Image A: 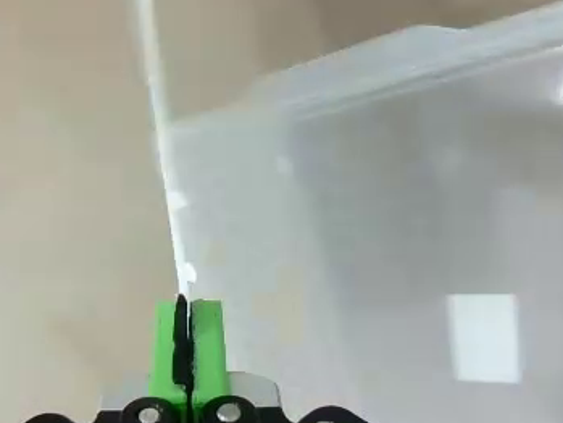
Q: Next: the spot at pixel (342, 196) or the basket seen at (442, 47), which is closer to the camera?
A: The basket seen at (442, 47)
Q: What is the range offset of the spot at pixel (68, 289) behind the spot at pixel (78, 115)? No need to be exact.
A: About 8 cm
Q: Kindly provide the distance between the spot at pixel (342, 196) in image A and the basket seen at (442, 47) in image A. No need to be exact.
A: About 10 cm
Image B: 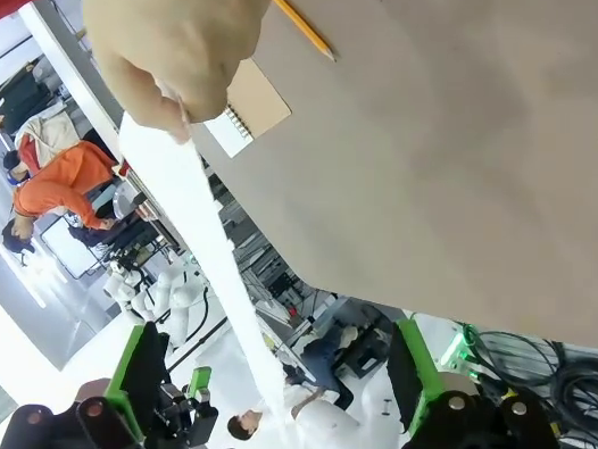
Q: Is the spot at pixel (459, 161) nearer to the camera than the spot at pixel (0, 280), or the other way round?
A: The spot at pixel (459, 161)
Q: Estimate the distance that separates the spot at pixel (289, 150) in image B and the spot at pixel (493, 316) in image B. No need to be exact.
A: About 34 cm
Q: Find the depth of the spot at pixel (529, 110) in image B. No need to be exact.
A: About 24 cm
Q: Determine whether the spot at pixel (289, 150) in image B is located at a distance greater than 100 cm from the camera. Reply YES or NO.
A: NO
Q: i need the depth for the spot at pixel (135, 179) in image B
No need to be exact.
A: About 217 cm
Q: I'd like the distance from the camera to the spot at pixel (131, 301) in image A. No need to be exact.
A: About 46 cm
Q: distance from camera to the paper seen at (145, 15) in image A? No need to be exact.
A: About 36 cm
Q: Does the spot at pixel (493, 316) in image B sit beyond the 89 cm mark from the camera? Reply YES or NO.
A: NO
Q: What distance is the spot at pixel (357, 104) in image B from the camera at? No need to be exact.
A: About 38 cm
